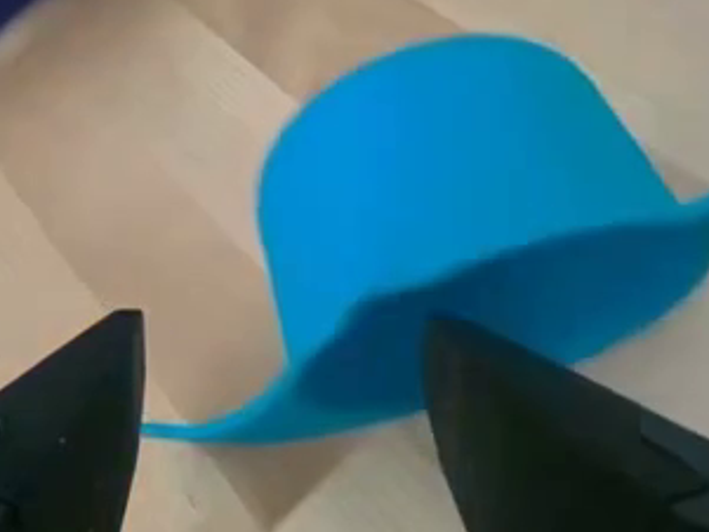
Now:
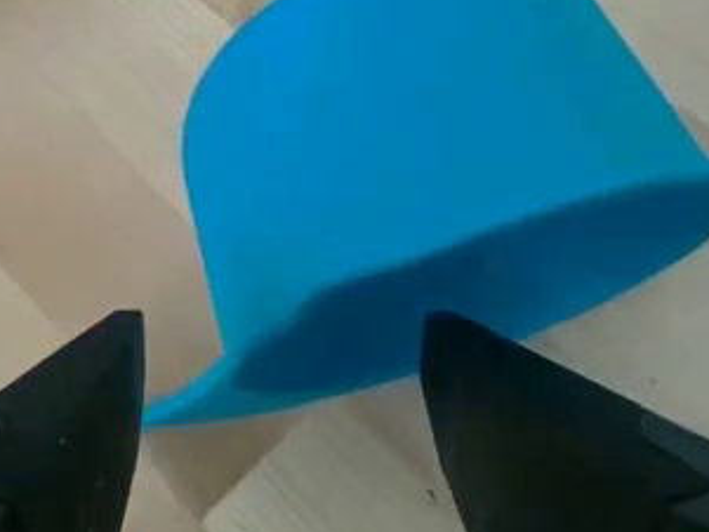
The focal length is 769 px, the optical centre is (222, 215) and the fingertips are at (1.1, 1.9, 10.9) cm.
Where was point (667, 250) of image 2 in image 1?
[663, 290]
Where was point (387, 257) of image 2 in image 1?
[411, 279]
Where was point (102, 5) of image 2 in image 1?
[192, 89]
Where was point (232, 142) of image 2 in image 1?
[294, 193]
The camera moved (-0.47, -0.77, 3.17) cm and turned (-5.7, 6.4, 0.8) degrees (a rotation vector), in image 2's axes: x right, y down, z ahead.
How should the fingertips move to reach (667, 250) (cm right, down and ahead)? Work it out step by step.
Same point in image 1: (663, 290)
Lens distortion: small
Without the rotation = (663, 290) rotated by (5.7, -6.4, -0.8) degrees = (554, 206)
Shift in x = 554 - 667 = -113 px
Pixels from centre = 554 - 222 = 332 px
Depth = (focal length * move right - pixels from centre * move ahead) / shift = (769 * (-0.47) - 332 * 3.17) / (-113) = (-361.43 - 1052.44) / (-113) = -1413.87 / (-113) = 12.5 cm
Right of the camera = (x - centre x) * depth / focal length = (667 - 222) * 12.5 / 769 = 7.2 cm
Down from the camera = (y - centre y) * depth / focal length = (250 - 215) * 12.5 / 769 = 0.6 cm
From the fingertips = (right, down, depth) - fingertips = (7.2, 0.6, 12.5) - (1.1, 1.9, 10.9) = (6.1, -1.3, 1.6) cm
Between the fingers? no
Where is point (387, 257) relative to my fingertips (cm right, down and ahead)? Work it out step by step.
Same point in image 1: (411, 279)
Lens distortion: small
Without the rotation = (411, 279) rotated by (5.7, -6.4, -0.8) degrees = (322, 200)
Shift in x = 322 - 387 = -65 px
Pixels from centre = 322 - 222 = 100 px
Depth = (focal length * move right - pixels from centre * move ahead) / shift = (769 * (-0.47) - 100 * 3.17) / (-65) = (-361.43 - 317) / (-65) = -678.43 / (-65) = 10.4 cm
Right of the camera = (x - centre x) * depth / focal length = (387 - 222) * 10.4 / 769 = 2.2 cm
Down from the camera = (y - centre y) * depth / focal length = (257 - 215) * 10.4 / 769 = 0.6 cm
From the fingertips = (right, down, depth) - fingertips = (2.2, 0.6, 10.4) - (1.1, 1.9, 10.9) = (1.1, -1.3, -0.5) cm
Between the fingers? maybe
